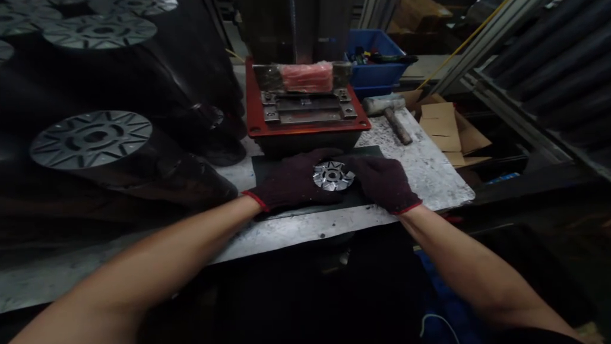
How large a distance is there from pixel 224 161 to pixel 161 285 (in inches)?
9.28

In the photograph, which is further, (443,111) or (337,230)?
(443,111)

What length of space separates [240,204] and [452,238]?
0.957 ft

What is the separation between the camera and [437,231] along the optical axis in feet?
0.764

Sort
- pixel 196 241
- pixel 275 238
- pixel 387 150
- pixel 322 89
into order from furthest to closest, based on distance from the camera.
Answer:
pixel 387 150 > pixel 275 238 > pixel 322 89 > pixel 196 241

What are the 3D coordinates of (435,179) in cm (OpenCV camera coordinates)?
(27.0, 2.0, 35.7)

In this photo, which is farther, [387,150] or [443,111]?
[443,111]

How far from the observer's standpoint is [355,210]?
324 mm

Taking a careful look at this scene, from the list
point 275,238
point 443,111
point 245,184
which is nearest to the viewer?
point 275,238

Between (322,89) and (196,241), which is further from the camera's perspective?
(322,89)

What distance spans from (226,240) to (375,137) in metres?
0.388

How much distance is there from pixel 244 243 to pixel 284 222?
0.070 m

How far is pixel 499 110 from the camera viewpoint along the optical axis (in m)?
0.546

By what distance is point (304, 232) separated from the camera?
0.307 m

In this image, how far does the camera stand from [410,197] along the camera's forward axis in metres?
0.252

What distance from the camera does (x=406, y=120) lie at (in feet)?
1.471

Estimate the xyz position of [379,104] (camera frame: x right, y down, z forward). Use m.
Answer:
(0.172, -0.207, 0.413)

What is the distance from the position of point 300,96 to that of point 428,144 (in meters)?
0.324

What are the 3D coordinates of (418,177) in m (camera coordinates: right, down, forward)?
(0.234, 0.016, 0.360)

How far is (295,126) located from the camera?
0.282m

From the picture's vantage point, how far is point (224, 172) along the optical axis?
0.377 meters

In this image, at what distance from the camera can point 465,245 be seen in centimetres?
22.1

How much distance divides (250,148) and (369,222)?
29.8 centimetres
